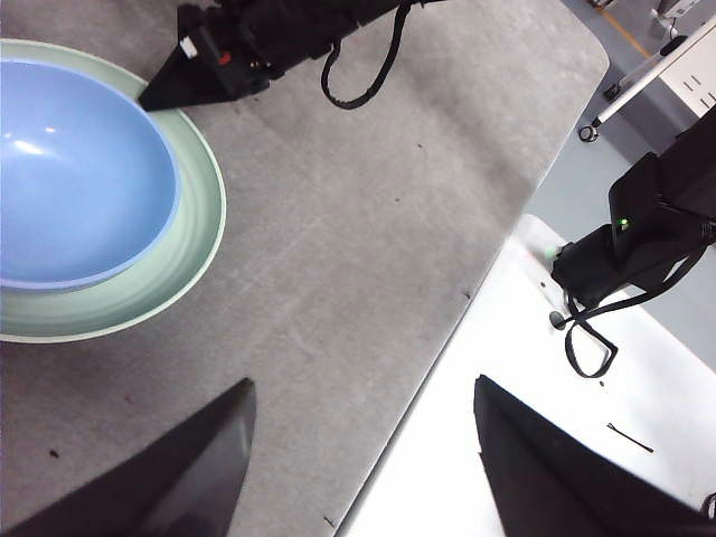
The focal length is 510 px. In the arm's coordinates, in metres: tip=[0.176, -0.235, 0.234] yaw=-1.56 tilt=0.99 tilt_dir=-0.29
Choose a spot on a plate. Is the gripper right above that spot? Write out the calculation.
Plate: at (197, 229)
Spot straight below the gripper: (215, 509)
Error right in the picture ≈ -0.042 m
Error up in the picture ≈ 0.155 m
Picture right, in the arm's axes = (cos(yaw), sin(yaw)) = (cos(-1.56), sin(-1.56)) = (0.011, -1.000)
Picture up, in the arm's axes = (-sin(yaw), cos(yaw)) = (1.000, 0.011)
Move = error right × picture right + error up × picture up = -0.042 × (0.011, -1.000) + 0.155 × (1.000, 0.011) = (0.155, 0.044) m
New position = tip + move = (0.176, -0.235) + (0.155, 0.044) = (0.331, -0.191) m
Length of the move = √(0.155² + 0.044²) = 0.161 m
Lined up (within 0.02 m)? 0.161 ≥ 0.02, so no
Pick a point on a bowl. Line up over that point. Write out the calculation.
Bowl: at (73, 173)
Spot straight below the gripper: (215, 509)
Error right in the picture ≈ -0.118 m
Error up in the picture ≈ 0.175 m
Picture right, in the arm's axes = (cos(yaw), sin(yaw)) = (cos(-1.56), sin(-1.56)) = (0.011, -1.000)
Picture up, in the arm's axes = (-sin(yaw), cos(yaw)) = (1.000, 0.011)
Move = error right × picture right + error up × picture up = -0.118 × (0.011, -1.000) + 0.175 × (1.000, 0.011) = (0.174, 0.120) m
New position = tip + move = (0.176, -0.235) + (0.174, 0.120) = (0.350, -0.115) m
Length of the move = √(0.174² + 0.120²) = 0.211 m
Lined up before the move (within 0.02 m)? 0.211 ≥ 0.02, so no
